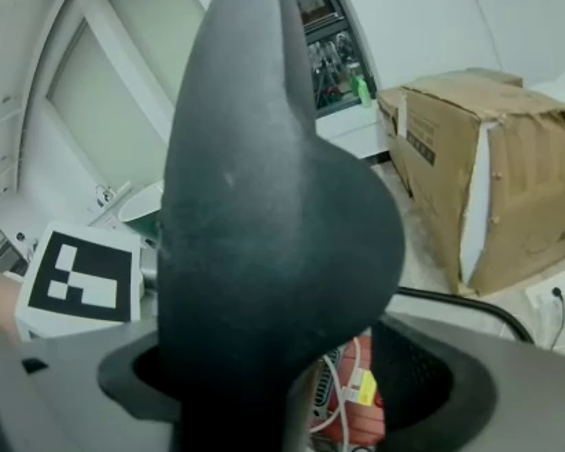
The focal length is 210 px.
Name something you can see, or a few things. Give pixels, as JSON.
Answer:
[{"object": "torn cardboard box", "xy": [506, 171]}]

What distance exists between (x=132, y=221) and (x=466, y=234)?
1.919 meters

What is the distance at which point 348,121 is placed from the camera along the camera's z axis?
52.50 inches

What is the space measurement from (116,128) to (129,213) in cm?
110.9

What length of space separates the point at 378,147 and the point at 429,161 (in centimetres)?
100.6

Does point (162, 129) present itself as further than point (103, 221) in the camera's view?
No

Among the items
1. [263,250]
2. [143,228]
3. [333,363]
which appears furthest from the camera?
[143,228]

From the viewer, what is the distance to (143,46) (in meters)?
1.217

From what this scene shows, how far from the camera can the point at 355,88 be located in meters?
1.396

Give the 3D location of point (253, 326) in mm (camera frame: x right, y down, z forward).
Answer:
(-10, 36, 72)

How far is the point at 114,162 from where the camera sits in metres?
2.104

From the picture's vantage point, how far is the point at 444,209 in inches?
20.48

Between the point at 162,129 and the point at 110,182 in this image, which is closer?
the point at 162,129

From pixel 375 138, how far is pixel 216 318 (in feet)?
5.346

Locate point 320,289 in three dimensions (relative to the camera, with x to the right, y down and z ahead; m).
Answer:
(0.013, 0.022, 0.072)

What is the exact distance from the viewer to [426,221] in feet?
2.669

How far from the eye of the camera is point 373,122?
1.298 meters

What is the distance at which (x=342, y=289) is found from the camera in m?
0.072
